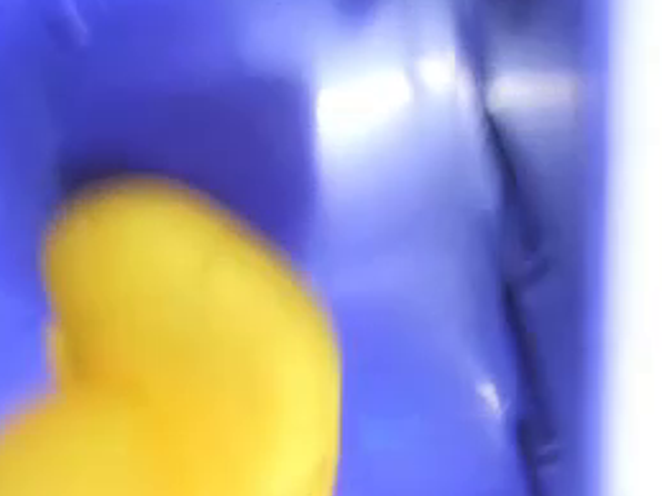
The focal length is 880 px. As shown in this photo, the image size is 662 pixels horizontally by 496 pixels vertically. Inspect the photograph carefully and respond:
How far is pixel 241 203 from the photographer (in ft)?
0.514

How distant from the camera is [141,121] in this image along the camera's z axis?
0.148 m

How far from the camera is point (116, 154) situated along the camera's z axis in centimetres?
15.1

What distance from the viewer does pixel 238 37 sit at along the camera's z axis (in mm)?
142

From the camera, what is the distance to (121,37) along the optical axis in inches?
5.55
